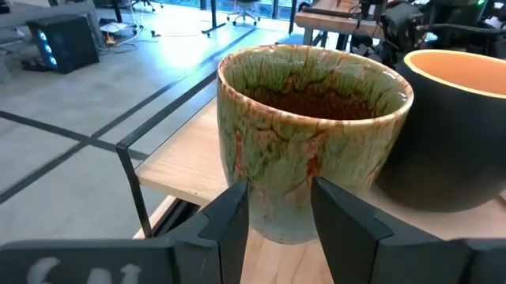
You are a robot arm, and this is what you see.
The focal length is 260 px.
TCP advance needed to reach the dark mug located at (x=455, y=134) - 5 centimetres
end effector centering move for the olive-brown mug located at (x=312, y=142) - right 1 centimetre; up 2 centimetres
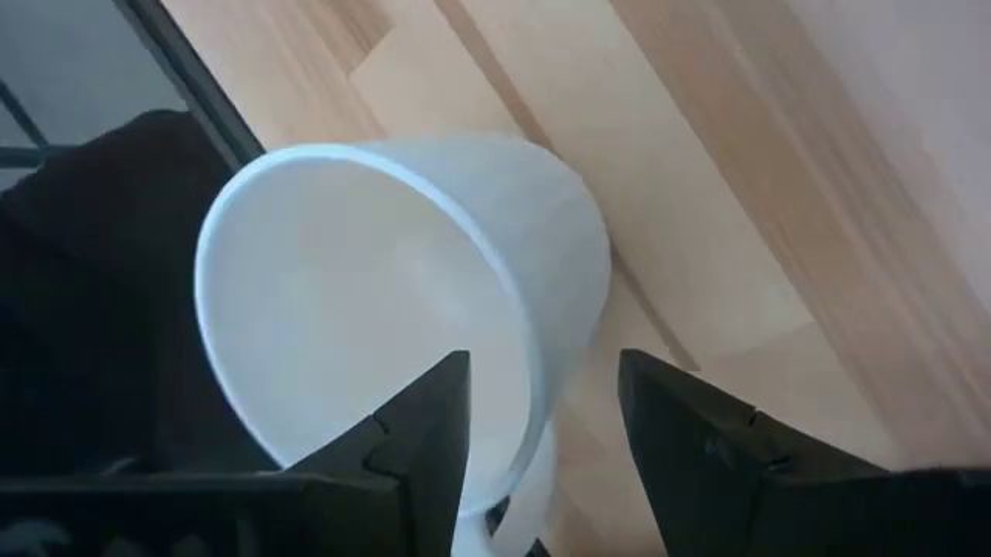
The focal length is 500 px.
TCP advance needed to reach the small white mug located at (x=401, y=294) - 5 centimetres
